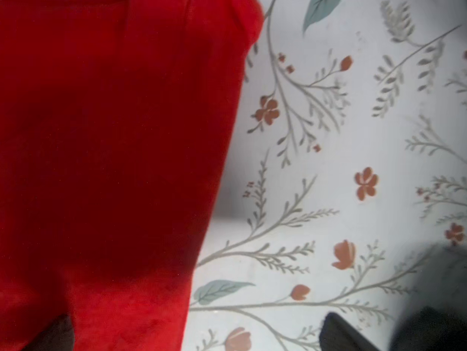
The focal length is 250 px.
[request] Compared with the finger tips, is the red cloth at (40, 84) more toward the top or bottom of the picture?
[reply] top
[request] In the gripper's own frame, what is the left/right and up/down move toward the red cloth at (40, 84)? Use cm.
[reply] left 5.5, then up 7.7
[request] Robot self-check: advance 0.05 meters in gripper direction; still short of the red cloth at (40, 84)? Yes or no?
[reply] no
